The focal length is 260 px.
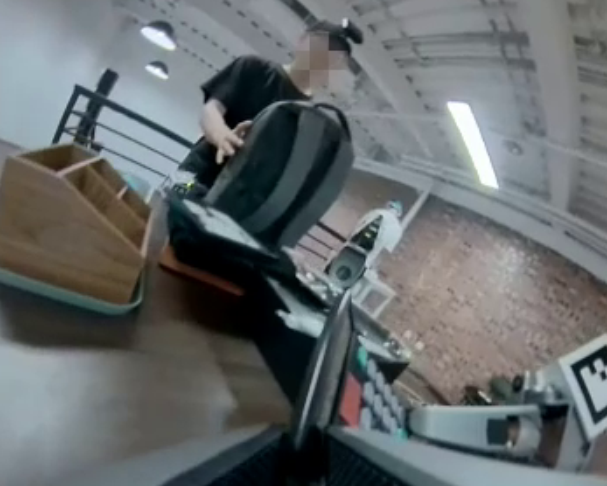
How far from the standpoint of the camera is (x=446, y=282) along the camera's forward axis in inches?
135.12

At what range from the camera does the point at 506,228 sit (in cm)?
314.5

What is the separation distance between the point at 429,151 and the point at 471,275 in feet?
5.943

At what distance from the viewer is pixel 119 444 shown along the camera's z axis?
0.136 meters

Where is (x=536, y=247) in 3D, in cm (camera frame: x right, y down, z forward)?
(295.6, -8.3, 277.7)

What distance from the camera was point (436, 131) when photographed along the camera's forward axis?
3417 mm

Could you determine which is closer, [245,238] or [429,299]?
[245,238]

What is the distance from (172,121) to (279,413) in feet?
20.806

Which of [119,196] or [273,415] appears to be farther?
[119,196]

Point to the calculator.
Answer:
(329, 361)

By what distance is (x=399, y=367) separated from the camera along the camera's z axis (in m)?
0.437

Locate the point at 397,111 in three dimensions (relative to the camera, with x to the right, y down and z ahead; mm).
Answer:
(1151, -1666, 3134)

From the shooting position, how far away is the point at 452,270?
11.308ft

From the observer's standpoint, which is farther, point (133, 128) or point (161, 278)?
point (133, 128)

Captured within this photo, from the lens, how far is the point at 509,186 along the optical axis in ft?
10.444

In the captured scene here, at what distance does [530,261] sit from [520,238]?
348mm

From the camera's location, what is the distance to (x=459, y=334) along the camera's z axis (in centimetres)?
300.4

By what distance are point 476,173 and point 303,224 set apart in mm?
3801
